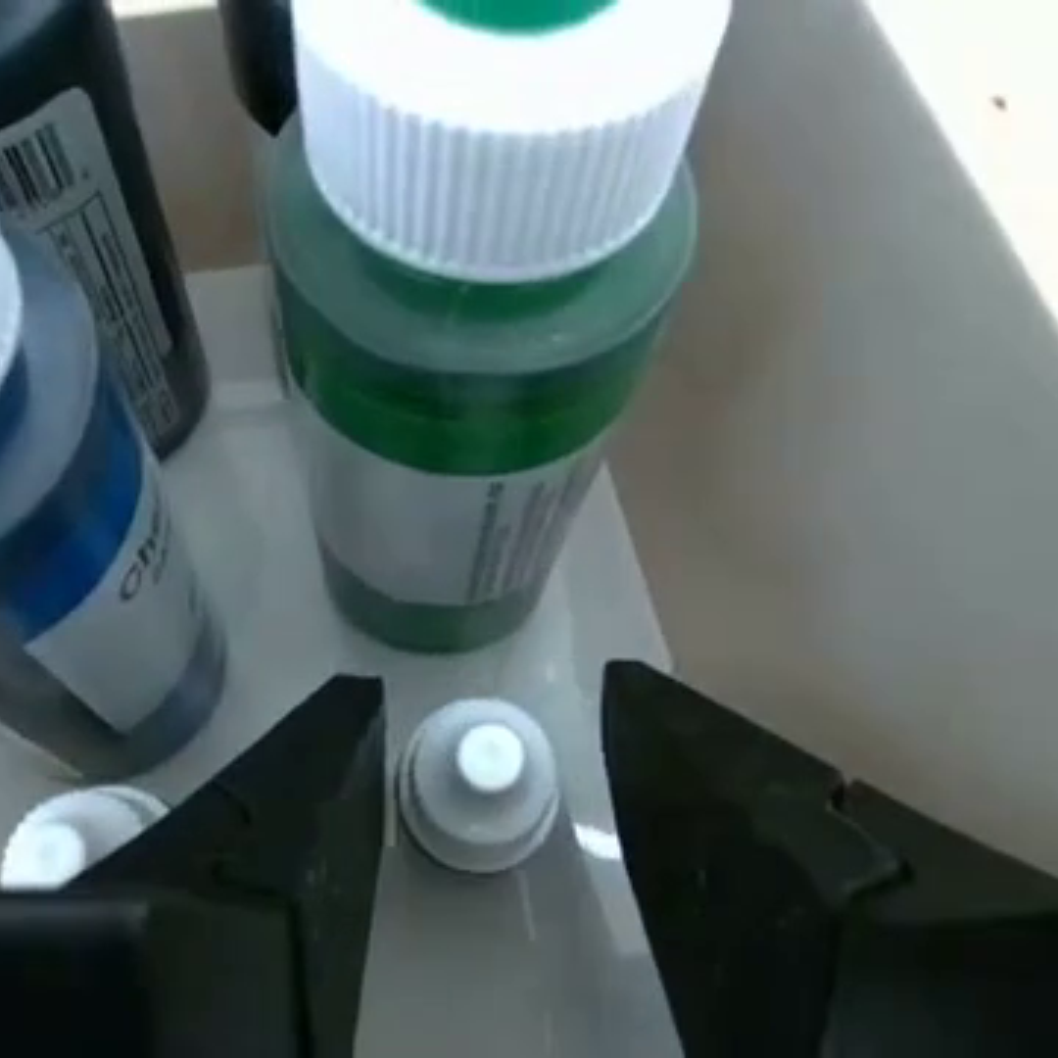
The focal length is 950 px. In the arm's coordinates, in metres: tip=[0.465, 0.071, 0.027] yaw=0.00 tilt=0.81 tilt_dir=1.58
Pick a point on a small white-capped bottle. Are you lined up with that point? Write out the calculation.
Small white-capped bottle: pixel (483, 792)
Going straight down, the gripper lands at: (494, 701)
Error right in the image ≈ -0.002 m
Error up in the image ≈ -0.011 m
Image right, in the arm's axes = (cos(yaw), sin(yaw)) = (cos(0.00), sin(0.00)) = (1.000, 0.000)
Image up, in the arm's axes = (-sin(yaw), cos(yaw)) = (0.000, 1.000)
Move = error right × image right + error up × image up = -0.002 × (1.000, 0.000) + (-0.011) × (0.000, 1.000) = (-0.002, -0.011) m
Goal = tip + move = (0.465, 0.071) + (-0.002, -0.011) = (0.463, 0.060) m
Distance to move = √((-0.002)² + (-0.011)²) = 0.011 m
Lined up (within 0.02 m)? 0.011 < 0.02, so yes
